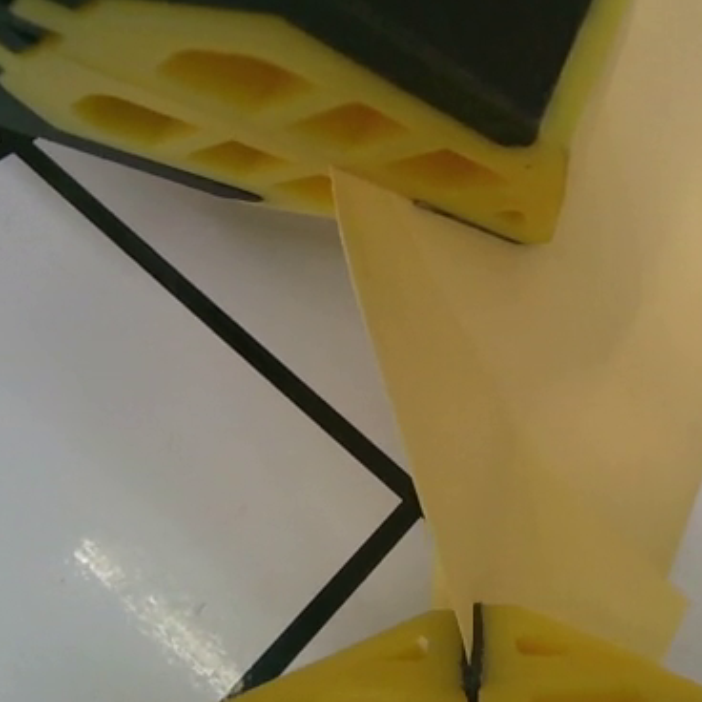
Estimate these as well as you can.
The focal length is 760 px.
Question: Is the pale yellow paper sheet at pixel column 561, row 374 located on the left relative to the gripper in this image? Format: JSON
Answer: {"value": false}

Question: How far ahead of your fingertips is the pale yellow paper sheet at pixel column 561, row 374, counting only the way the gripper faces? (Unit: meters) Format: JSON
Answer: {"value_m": 0.052}

